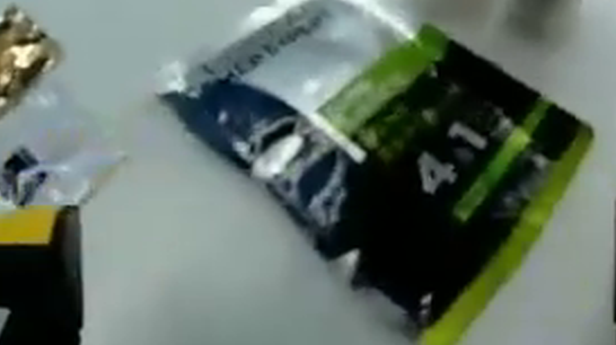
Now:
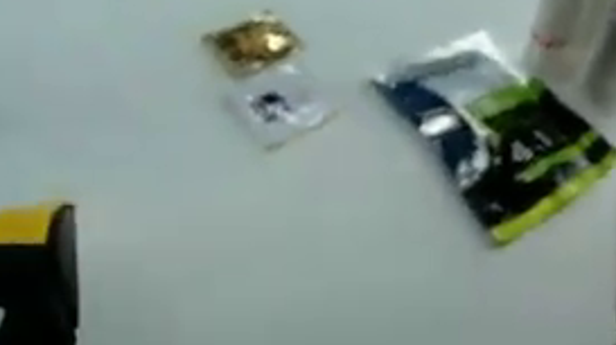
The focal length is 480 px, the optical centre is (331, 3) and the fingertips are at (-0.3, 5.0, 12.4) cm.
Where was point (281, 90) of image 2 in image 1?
[32, 142]
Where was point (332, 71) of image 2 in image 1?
[104, 89]
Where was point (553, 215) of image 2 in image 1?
[513, 272]
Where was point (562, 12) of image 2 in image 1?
out of view
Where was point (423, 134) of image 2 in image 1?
[260, 179]
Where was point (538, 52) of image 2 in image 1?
out of view
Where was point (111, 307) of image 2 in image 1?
out of view
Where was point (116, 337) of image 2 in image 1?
out of view
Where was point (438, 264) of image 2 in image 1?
out of view
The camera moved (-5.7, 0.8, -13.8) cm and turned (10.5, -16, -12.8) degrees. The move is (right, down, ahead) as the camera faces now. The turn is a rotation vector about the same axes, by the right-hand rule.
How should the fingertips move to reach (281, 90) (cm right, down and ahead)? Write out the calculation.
Same point in image 1: (32, 142)
Lens distortion: too large to triangulate
Depth ≈ 32.8 cm
Right of the camera = (x - centre x) × depth / focal length = (281 - 331) × 32.8 / 480 = -3.4 cm
Down from the camera = (y - centre y) × depth / focal length = (90 - 3) × 32.8 / 480 = 5.9 cm
Offset = (right, down, depth) - fingertips = (-3.4, 5.9, 32.8) - (-0.3, 5.0, 12.4) = (-3.1, 0.9, 20.4) cm
If I closed now, would that point be between the fingertips? no
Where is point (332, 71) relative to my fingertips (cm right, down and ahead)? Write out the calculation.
Same point in image 1: (104, 89)
Lens distortion: too large to triangulate
Depth ≈ 34.7 cm
Right of the camera = (x - centre x) × depth / focal length = (332 - 331) × 34.7 / 480 = 0.1 cm
Down from the camera = (y - centre y) × depth / focal length = (71 - 3) × 34.7 / 480 = 4.9 cm
Offset = (right, down, depth) - fingertips = (0.1, 4.9, 34.7) - (-0.3, 5.0, 12.4) = (0.4, -0.1, 22.3) cm
If I closed now, would that point be between the fingertips? no
